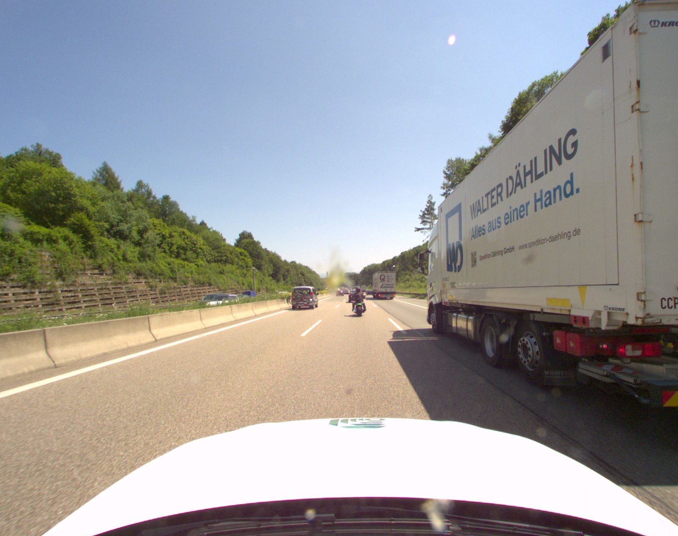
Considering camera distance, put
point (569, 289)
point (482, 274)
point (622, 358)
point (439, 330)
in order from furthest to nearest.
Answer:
point (439, 330)
point (482, 274)
point (569, 289)
point (622, 358)

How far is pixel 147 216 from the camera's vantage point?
59703 millimetres

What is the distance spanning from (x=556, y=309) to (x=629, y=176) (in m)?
1.82

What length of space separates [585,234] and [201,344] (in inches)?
368

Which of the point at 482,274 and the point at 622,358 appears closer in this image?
the point at 622,358

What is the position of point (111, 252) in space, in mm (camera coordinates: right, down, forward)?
(-28681, -1829, 45017)

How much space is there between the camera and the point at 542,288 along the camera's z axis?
4573 millimetres

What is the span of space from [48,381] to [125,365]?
51.0 inches

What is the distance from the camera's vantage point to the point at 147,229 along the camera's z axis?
60162mm

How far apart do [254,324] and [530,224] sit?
41.9 ft

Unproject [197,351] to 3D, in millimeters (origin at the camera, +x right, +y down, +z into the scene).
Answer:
(-3544, 2099, 8727)

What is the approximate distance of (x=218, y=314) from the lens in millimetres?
16116

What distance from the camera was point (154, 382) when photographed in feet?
18.8

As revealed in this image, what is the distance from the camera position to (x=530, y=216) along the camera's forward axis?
16.0ft

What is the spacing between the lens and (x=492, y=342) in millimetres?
6561

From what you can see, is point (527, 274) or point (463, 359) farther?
point (463, 359)

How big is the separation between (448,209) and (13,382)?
9.73m

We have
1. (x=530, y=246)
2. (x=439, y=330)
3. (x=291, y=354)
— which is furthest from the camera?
(x=439, y=330)

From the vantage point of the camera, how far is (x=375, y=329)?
41.4 ft

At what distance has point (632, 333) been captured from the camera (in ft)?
10.3

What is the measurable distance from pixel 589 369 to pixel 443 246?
21.0 ft

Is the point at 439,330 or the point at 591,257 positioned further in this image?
the point at 439,330

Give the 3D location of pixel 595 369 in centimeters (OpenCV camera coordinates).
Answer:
(304, 119, 391)
